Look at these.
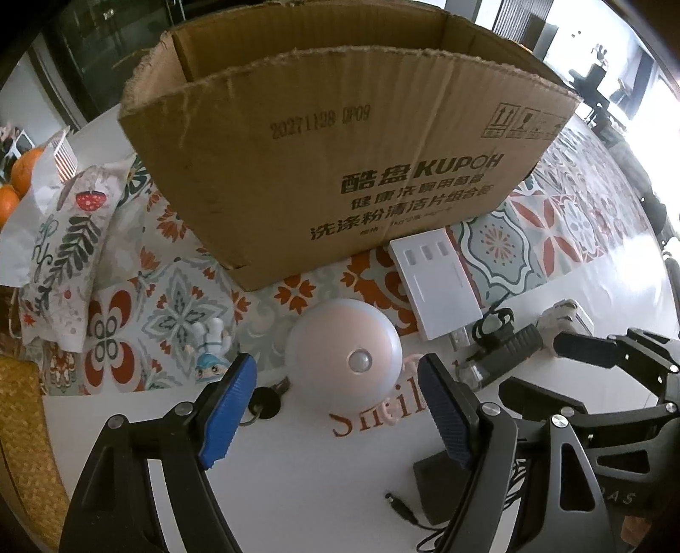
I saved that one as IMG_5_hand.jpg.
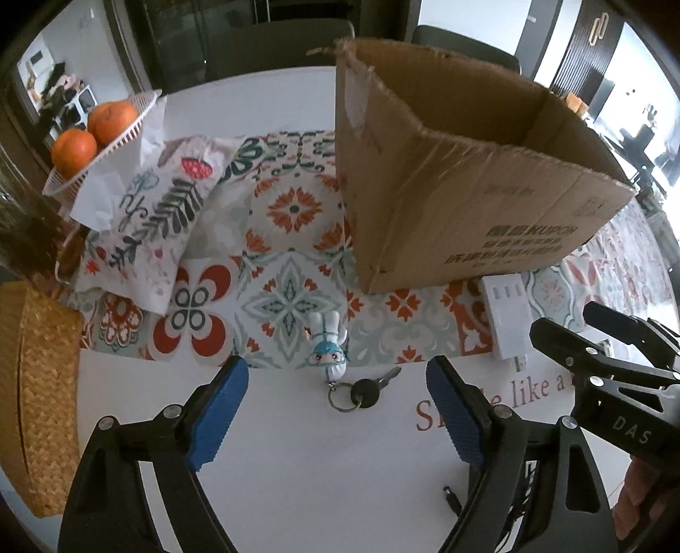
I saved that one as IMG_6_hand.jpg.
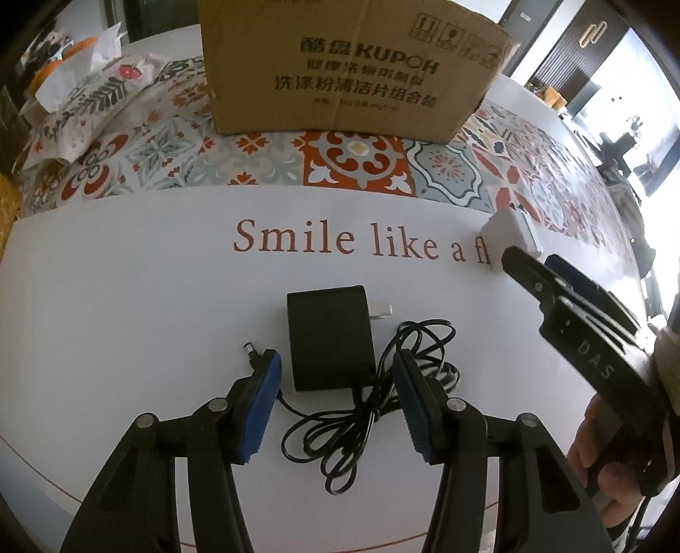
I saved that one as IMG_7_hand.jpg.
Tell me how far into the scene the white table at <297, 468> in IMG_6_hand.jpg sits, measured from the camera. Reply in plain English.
16.0 centimetres, roughly.

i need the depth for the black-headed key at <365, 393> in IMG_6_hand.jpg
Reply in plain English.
It's 17.9 centimetres away.

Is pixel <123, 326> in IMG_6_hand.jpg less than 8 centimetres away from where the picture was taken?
Nope.

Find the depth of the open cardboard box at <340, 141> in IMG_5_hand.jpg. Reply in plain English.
Depth: 7.9 centimetres.

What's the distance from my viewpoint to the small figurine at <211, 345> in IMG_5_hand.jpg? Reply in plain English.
Approximately 15.2 centimetres.

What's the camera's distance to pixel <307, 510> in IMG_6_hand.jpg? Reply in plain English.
That's 14.5 centimetres.

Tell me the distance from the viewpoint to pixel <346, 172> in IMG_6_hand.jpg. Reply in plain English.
The camera is 19.3 centimetres from pixel <346, 172> in IMG_6_hand.jpg.

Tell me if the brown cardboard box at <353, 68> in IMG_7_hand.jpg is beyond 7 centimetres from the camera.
Yep.

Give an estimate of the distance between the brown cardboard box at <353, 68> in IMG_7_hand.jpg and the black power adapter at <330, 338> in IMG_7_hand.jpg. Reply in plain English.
Approximately 18.5 centimetres.

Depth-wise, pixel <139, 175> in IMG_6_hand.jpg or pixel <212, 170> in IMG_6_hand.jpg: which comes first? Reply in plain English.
Going with pixel <139, 175> in IMG_6_hand.jpg.

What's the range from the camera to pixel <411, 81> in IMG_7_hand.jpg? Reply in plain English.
Roughly 15.0 centimetres.

